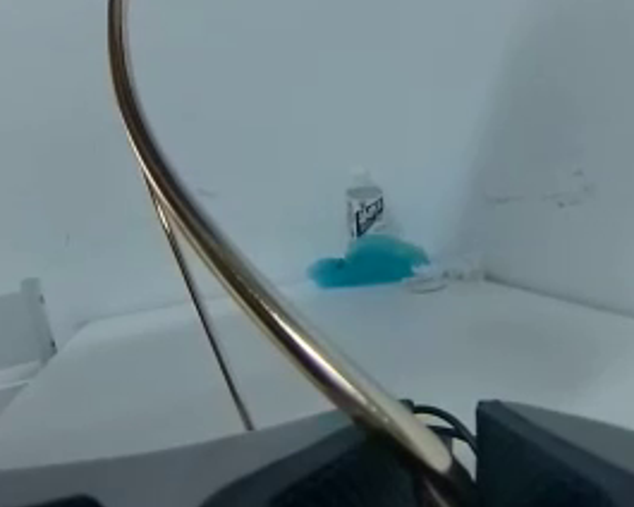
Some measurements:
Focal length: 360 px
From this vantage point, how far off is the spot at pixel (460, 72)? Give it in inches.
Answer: 19.1 in
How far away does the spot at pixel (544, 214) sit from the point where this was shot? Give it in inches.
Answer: 15.0 in
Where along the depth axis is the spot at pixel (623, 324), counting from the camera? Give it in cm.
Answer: 26.0 cm
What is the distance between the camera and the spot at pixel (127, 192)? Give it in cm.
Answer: 60.3 cm
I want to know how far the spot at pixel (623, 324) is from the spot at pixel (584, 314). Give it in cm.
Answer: 4.4 cm
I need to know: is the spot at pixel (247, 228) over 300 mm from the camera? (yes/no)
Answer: yes
